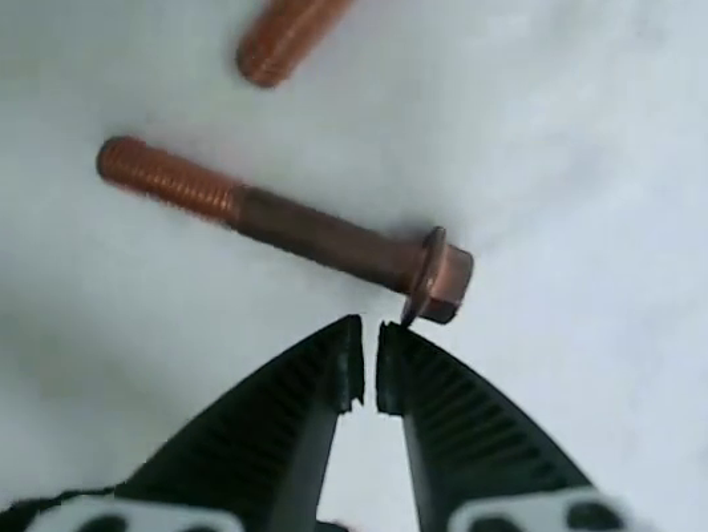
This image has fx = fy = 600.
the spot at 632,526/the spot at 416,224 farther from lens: spot at 416,224
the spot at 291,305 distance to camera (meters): 0.148
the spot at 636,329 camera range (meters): 0.136
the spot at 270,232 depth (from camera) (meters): 0.131
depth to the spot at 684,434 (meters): 0.150
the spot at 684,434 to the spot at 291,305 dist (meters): 0.105
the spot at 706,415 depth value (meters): 0.146
